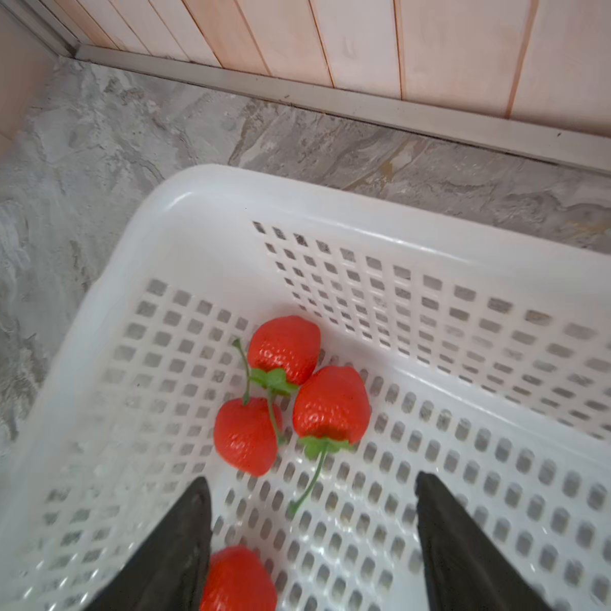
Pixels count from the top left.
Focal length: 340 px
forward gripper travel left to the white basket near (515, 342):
45 millimetres
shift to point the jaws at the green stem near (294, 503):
left by 14 millimetres and down by 98 millimetres
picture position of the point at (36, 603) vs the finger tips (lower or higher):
lower
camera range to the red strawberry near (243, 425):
186 millimetres
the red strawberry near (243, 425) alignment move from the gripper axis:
left by 41 millimetres and down by 51 millimetres
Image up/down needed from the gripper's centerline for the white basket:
up
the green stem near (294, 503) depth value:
197 millimetres
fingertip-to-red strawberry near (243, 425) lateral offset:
left by 41 millimetres
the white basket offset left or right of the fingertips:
right by 73 millimetres
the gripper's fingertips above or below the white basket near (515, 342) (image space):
below
